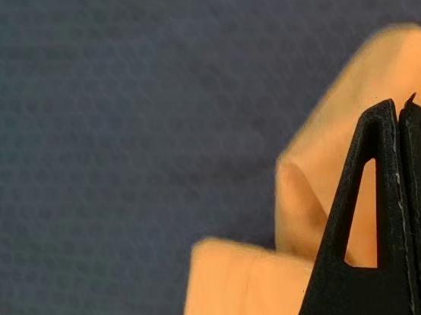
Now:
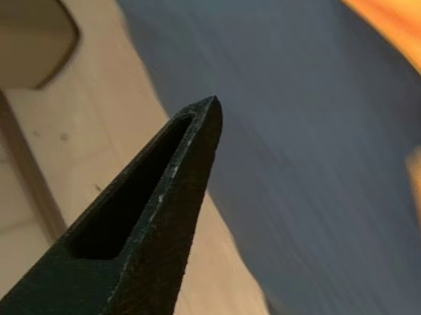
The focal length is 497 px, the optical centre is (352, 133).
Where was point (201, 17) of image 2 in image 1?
out of view
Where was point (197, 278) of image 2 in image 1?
out of view
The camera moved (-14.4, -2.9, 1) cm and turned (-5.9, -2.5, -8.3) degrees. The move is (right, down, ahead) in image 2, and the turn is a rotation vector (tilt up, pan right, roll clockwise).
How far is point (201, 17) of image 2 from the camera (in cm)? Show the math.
Match in image 1: out of view, so can't triangulate
Depth ≈ 21.9 cm
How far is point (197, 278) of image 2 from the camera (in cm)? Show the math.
Match in image 1: out of view, so can't triangulate
Depth ≈ 96.8 cm
